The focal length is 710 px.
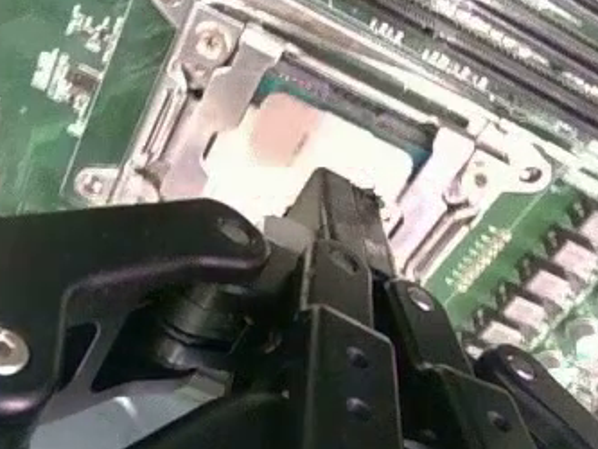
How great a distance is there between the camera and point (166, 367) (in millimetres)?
106

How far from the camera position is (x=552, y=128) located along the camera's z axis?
168 millimetres

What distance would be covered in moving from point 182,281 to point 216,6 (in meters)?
0.08

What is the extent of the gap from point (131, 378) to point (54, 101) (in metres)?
0.09

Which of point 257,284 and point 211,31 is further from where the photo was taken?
point 211,31

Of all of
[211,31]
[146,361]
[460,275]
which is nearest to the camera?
[146,361]

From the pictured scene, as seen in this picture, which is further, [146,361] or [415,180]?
[415,180]

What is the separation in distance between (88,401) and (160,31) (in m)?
0.09

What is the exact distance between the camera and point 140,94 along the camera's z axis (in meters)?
0.17

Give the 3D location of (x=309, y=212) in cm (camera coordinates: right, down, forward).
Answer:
(0.2, -0.2, 15.0)

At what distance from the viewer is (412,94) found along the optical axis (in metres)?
0.16

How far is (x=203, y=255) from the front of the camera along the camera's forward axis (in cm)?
10.1

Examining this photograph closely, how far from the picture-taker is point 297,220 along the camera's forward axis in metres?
0.15

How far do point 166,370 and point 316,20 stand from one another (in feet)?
0.28

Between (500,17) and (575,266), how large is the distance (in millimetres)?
70

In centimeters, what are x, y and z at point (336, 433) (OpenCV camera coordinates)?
(0.4, 2.3, 7.6)

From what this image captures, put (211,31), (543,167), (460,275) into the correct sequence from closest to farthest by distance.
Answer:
(211,31), (543,167), (460,275)

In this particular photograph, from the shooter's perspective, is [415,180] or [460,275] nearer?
[415,180]

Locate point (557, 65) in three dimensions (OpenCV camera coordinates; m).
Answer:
(0.057, -0.035, 0.159)

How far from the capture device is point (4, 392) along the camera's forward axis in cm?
6.5

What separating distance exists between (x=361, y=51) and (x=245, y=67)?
2.6cm

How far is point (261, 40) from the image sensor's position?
6.10 inches

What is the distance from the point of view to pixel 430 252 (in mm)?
186
